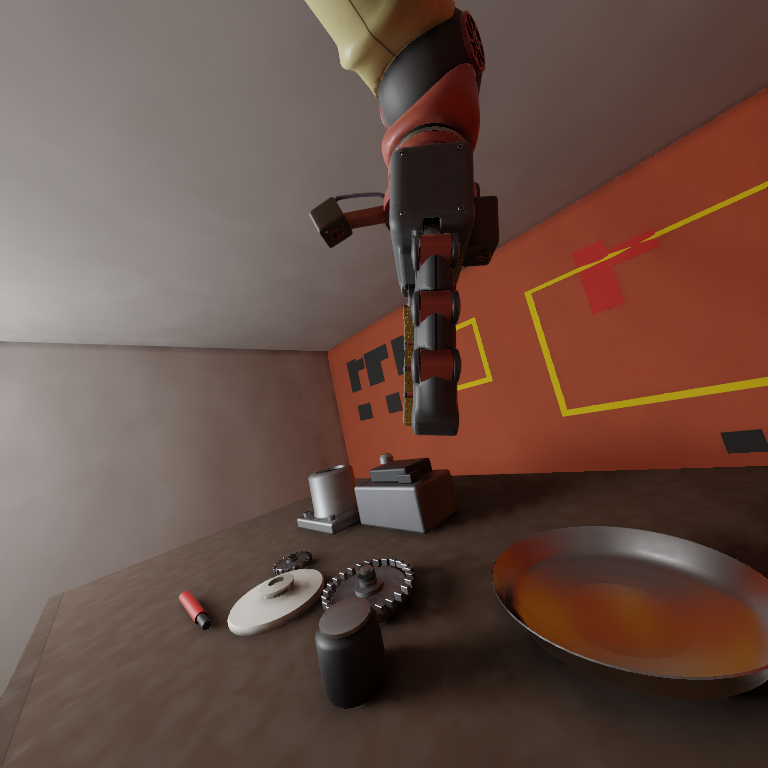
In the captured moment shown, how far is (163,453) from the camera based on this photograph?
69.29 inches

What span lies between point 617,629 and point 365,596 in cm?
39.4

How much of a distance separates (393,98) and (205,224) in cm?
108.3

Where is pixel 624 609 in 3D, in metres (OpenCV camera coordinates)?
(0.345, 0.323, 0.401)

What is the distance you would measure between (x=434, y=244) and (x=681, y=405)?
5.204ft

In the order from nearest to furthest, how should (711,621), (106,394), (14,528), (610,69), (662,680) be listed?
(662,680)
(711,621)
(610,69)
(14,528)
(106,394)

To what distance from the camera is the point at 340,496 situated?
3.530 feet

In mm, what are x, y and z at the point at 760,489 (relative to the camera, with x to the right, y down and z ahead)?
(874, 245, 650)

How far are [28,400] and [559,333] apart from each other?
274.9 centimetres

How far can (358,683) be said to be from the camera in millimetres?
358

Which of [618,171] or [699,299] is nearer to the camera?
[699,299]

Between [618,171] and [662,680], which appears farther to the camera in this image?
[618,171]

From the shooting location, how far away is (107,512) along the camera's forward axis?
153.3 cm

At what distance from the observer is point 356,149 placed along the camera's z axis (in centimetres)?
85.9

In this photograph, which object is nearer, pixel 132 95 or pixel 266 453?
pixel 132 95

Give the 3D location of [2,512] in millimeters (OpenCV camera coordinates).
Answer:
(-1778, 599, 1305)

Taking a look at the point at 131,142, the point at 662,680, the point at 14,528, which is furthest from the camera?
the point at 14,528

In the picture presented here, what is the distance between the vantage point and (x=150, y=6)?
1.679 feet

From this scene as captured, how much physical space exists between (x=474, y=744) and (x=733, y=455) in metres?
1.46

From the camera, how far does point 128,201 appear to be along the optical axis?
0.86m

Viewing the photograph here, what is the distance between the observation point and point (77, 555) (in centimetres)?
142.5

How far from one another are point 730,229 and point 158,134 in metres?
1.88

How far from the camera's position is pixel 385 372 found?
2.30m
